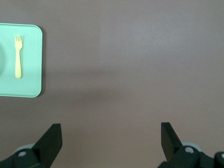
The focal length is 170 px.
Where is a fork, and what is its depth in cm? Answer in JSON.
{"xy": [18, 56], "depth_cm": 61.6}
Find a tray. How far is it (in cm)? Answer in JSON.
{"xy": [30, 67], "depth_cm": 62.0}
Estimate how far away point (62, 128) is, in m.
0.64
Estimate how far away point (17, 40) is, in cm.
61.1
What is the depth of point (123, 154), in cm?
64.7
